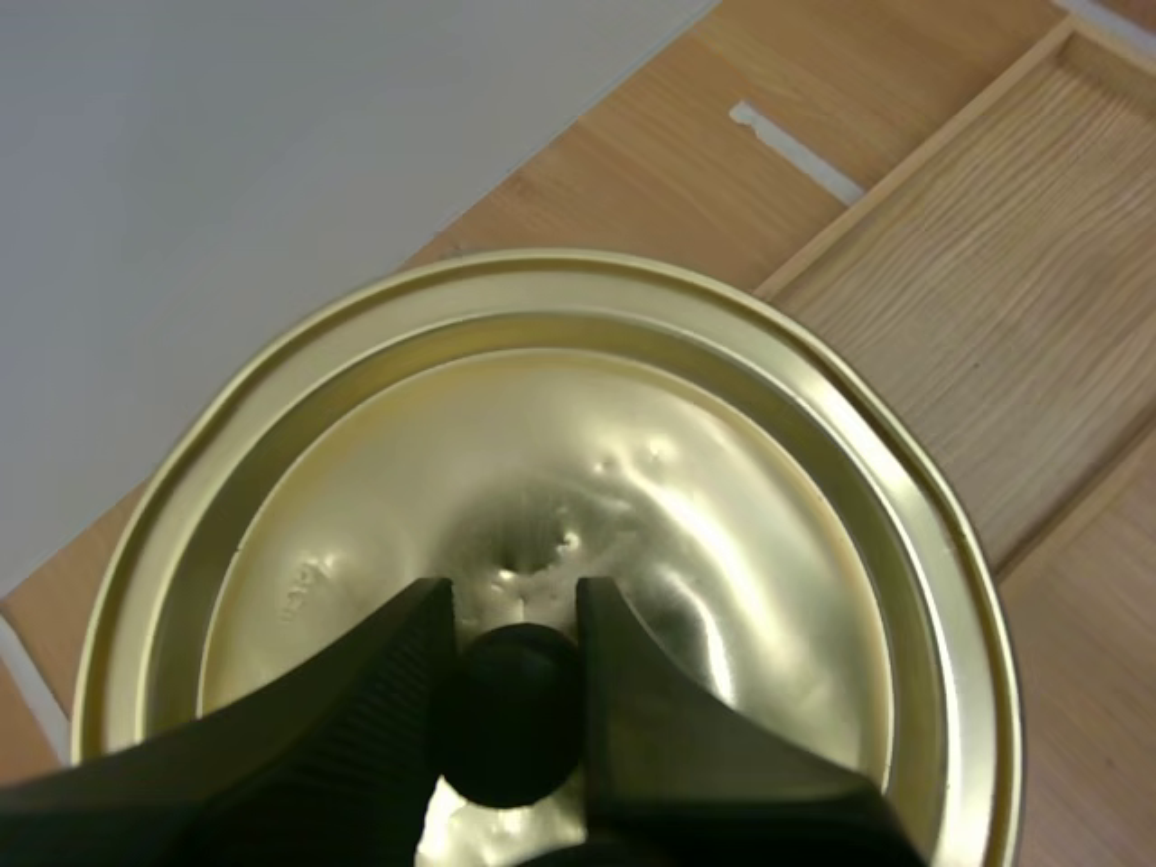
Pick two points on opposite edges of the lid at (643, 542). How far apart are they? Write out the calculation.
True size ≈ 16.1 cm
Edges: (152, 482), (989, 585)
Size in the image = √((989 − 152)² + (585 − 482)²) = 843 px
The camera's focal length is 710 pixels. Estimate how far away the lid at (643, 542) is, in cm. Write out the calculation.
Distance from the camera = focal length × true size / size in the image = 710 × 16.1 / 843 = 13.6 cm
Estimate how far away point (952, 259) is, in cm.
32.2
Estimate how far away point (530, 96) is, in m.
0.382
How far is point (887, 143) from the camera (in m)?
0.353
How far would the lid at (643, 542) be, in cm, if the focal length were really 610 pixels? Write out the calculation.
Distance from the camera = focal length × true size / size in the image = 610 × 16.1 / 843 = 11.7 cm
